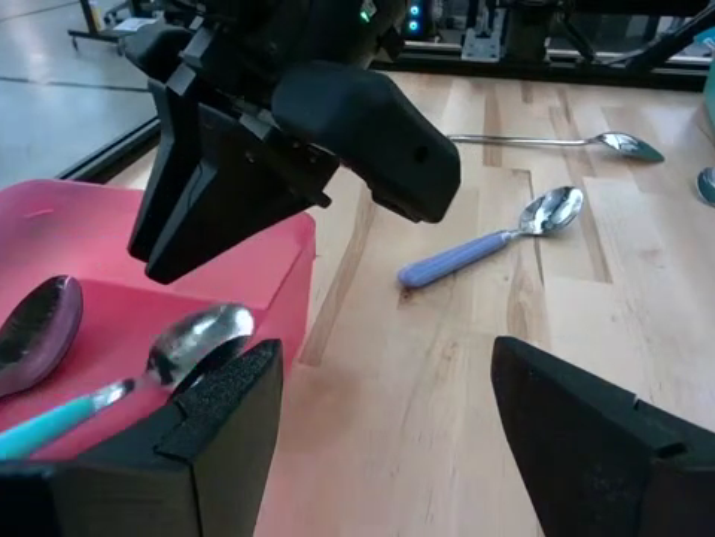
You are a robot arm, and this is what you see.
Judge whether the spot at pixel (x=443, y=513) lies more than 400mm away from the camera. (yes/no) No.
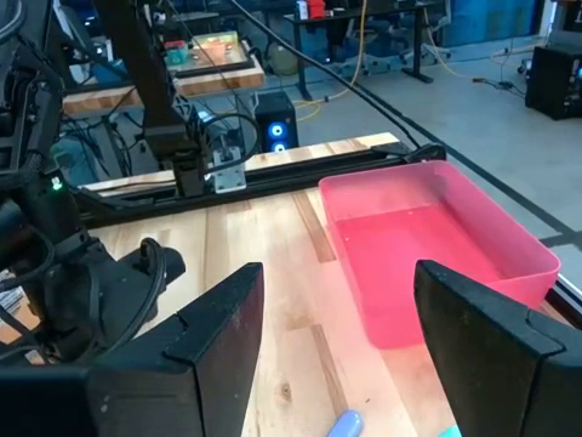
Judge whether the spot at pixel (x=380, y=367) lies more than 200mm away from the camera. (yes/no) Yes.
